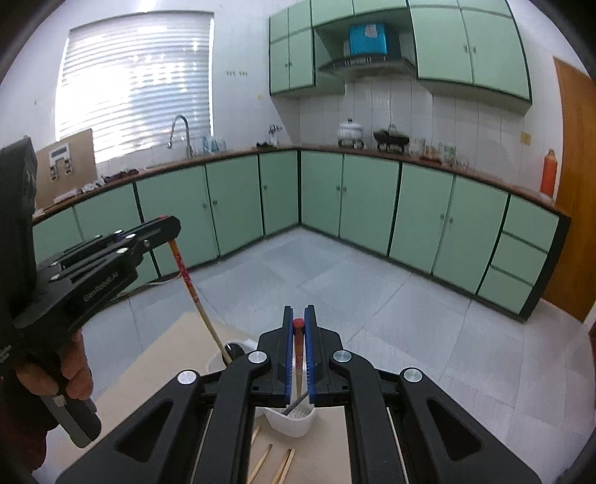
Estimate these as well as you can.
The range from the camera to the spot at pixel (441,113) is 128 cm.
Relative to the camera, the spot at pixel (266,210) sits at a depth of 184 cm.
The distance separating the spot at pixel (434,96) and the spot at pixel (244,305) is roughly 207 cm.
